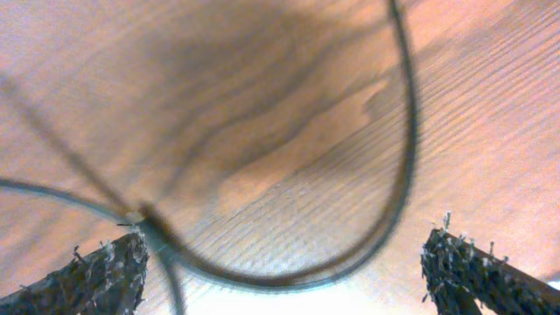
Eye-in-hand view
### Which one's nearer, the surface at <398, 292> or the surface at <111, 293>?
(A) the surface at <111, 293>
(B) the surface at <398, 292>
A

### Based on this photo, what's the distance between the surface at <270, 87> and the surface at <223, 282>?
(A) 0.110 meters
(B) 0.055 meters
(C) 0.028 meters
A

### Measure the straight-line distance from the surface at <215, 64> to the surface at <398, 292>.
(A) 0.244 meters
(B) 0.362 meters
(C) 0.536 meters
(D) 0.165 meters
D

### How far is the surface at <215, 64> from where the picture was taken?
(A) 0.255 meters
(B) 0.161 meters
B

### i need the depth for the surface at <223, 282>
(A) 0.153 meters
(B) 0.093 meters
A

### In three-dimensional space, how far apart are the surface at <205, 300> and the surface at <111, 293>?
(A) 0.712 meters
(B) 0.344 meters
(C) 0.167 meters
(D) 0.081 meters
D

